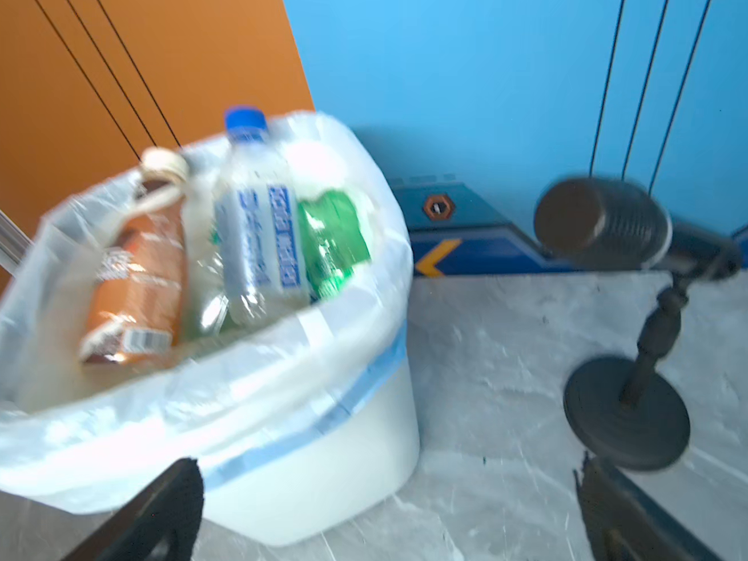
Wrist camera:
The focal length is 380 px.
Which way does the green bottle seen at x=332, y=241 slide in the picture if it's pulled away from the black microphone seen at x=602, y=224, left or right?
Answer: left
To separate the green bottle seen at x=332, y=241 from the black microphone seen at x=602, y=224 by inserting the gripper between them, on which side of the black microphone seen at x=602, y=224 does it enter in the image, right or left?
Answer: left
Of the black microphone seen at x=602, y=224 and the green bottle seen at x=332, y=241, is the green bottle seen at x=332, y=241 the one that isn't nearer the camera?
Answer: yes
